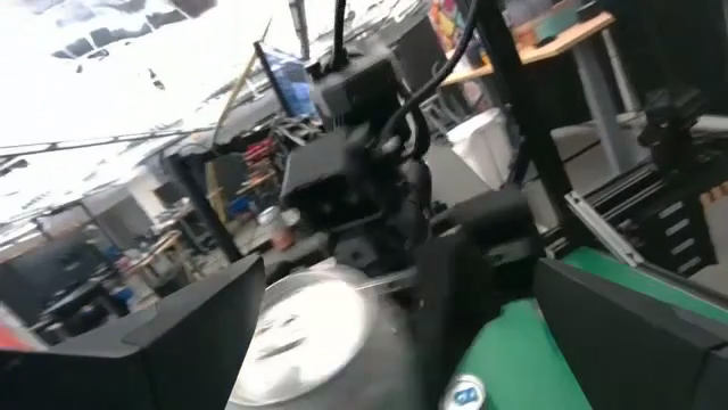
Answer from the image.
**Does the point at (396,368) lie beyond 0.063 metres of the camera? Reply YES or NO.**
YES.

